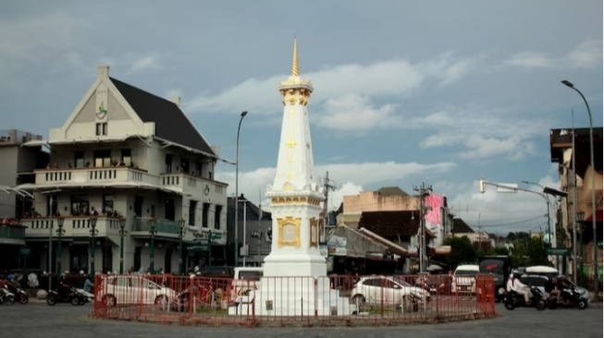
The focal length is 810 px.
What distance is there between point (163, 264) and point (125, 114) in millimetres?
9562

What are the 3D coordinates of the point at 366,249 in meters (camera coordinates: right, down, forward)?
(5.81, 7.26, 72.62)

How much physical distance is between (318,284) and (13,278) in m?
23.8

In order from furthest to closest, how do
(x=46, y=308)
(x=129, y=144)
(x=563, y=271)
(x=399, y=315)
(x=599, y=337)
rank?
(x=563, y=271) → (x=129, y=144) → (x=46, y=308) → (x=399, y=315) → (x=599, y=337)

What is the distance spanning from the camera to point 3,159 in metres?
49.6

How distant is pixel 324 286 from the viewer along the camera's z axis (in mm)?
25297

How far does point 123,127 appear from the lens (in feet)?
156

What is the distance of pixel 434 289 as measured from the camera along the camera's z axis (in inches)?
1056

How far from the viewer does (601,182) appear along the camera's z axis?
5400cm

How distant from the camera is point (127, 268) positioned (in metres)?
46.2

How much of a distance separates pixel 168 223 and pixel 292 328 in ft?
92.9

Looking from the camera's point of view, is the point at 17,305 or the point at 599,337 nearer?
the point at 599,337

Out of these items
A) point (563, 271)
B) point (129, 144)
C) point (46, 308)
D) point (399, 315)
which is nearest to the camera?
point (399, 315)

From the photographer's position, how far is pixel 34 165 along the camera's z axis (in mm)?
50812

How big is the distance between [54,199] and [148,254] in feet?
21.2

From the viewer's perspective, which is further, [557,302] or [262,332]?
[557,302]

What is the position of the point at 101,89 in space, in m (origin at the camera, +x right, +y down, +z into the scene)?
(-11.92, -4.75, 48.06)

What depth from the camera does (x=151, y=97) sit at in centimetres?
5281

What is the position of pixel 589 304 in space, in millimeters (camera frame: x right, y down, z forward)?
(13274, 6253, 37344)

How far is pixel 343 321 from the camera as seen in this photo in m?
21.9

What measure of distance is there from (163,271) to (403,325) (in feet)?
92.0

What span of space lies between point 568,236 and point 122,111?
3604 cm
